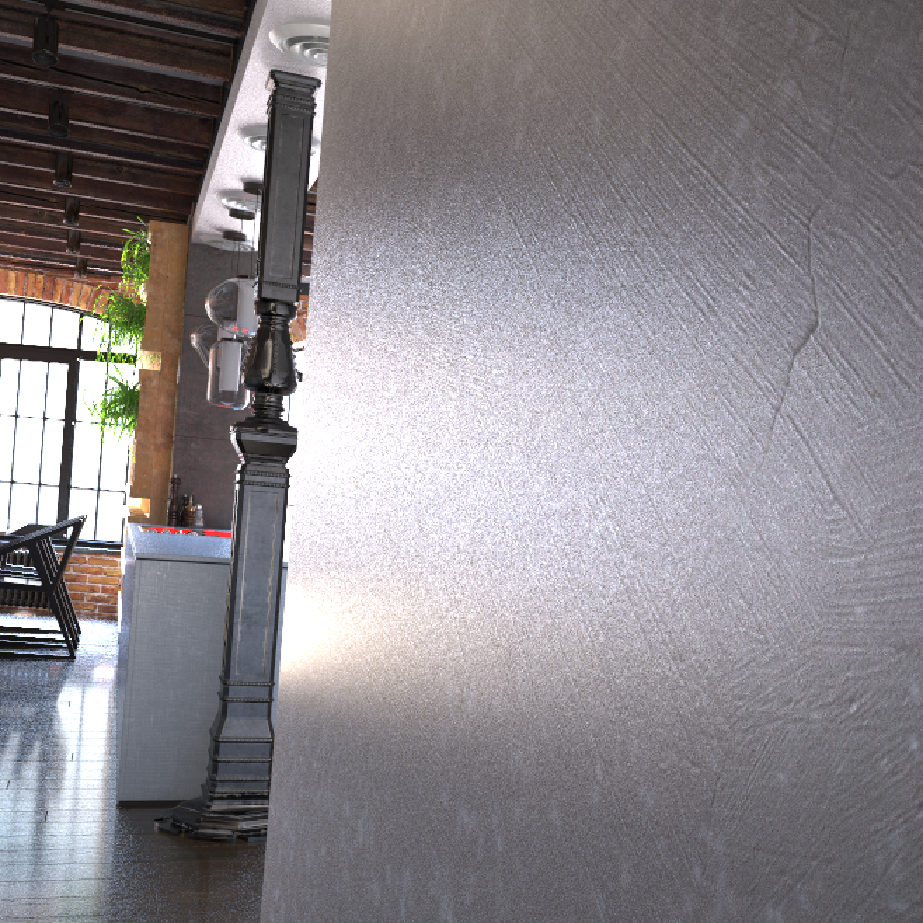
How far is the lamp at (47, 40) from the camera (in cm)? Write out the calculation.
Edge pixels: (50, 6), (46, 68)
True span ≈ 21.8 cm
Span in pixels = sqrt((50 - 46)^2 + (68 - 6)^2) = 62 px
Focal length ≈ 1240 px
Depth = focal length * true span / span in pixels = 1240 * 21.8 / 62 = 436.0 cm
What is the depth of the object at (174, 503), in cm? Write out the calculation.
Edge pixels: (176, 475), (172, 527)
True span ≈ 28.2 cm
Span in pixels = sqrt((176 - 172)^2 + (527 - 475)^2) = 52 px
Depth = focal length * true span / span in pixels = 1240 * 28.2 / 52 = 672.5 cm
